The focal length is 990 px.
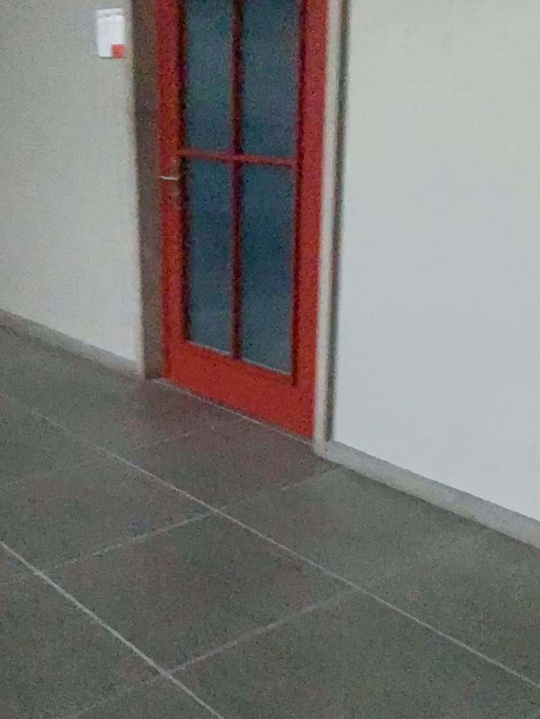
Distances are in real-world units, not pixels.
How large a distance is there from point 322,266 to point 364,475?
803 mm

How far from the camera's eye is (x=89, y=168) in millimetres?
4820

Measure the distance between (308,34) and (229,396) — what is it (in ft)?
5.20

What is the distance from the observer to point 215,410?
4.39 meters

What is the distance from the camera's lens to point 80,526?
323cm

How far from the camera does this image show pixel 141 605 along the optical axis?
9.04 feet

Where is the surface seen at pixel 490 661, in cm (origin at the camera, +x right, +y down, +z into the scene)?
(56, 77, 253)

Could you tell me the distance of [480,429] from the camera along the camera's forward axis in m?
3.31

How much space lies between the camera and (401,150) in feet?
11.0

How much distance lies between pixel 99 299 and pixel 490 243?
2.36 meters

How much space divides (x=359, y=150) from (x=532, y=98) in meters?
0.71

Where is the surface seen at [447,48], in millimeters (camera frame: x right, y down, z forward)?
(555, -974, 3145)

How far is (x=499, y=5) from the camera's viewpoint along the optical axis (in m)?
2.98

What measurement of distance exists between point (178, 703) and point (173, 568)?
2.21ft

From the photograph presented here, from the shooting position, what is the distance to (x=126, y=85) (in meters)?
4.53

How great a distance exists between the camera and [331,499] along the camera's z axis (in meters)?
3.48

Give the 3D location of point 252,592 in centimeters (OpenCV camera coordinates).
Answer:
(-5, 67, 284)
